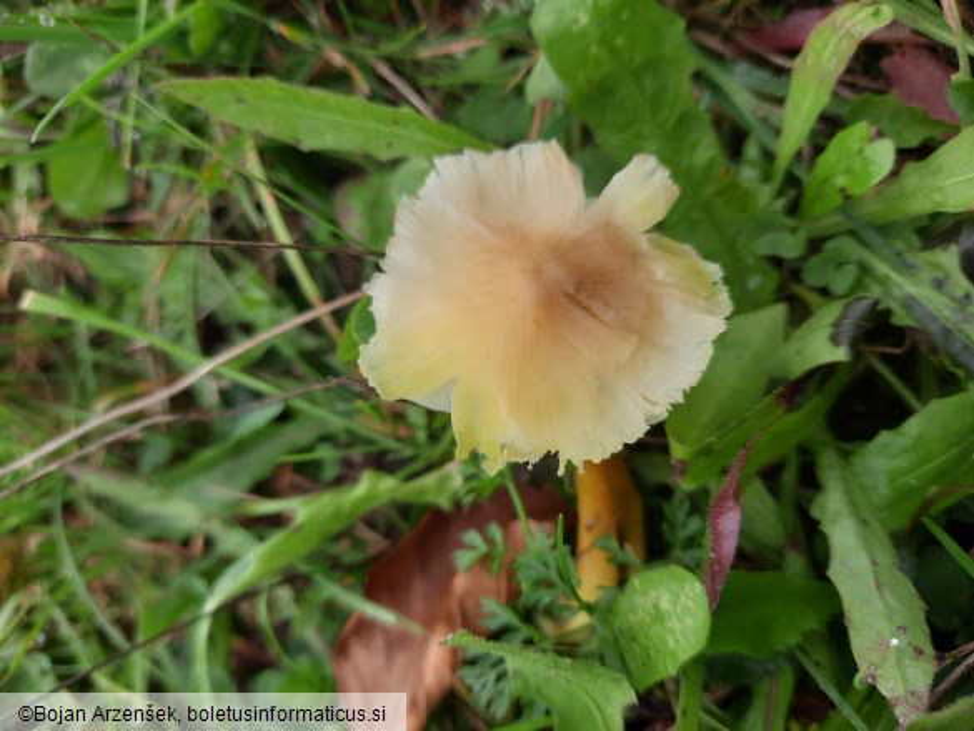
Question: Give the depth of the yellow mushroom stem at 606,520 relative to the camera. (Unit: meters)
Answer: Judging by eye, the yellow mushroom stem at 606,520 is 0.228 m from the camera.

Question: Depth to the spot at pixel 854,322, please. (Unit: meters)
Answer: The spot at pixel 854,322 appears at a camera distance of 0.207 m.

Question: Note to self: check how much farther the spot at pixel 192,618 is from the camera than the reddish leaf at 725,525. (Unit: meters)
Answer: Relative to the camera, the spot at pixel 192,618 is deeper than the reddish leaf at 725,525 by 0.050 m.

